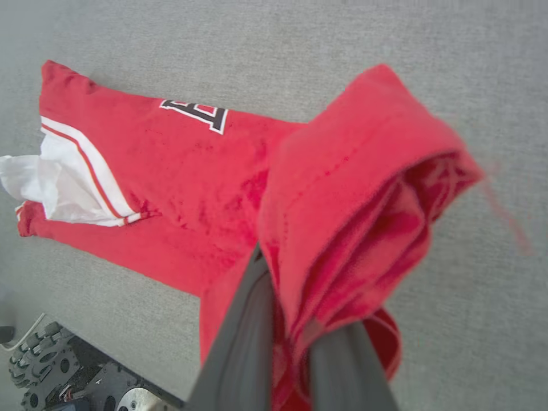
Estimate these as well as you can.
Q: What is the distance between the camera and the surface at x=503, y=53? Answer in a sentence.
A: The range from the camera to the surface at x=503, y=53 is 16.2cm.
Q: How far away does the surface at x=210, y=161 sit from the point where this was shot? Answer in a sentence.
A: The camera depth at the surface at x=210, y=161 is 20.2cm.
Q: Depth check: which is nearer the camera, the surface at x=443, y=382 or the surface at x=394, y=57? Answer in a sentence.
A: Of the surface at x=443, y=382 and the surface at x=394, y=57, the shallower in depth is the surface at x=443, y=382.
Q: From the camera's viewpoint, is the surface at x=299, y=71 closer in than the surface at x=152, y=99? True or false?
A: True.
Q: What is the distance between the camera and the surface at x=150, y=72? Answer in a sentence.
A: Relative to the camera, the surface at x=150, y=72 sits at a depth of 26.6cm.
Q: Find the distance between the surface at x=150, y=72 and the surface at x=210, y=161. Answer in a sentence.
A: The distance separating the surface at x=150, y=72 and the surface at x=210, y=161 is roughly 13.5cm.
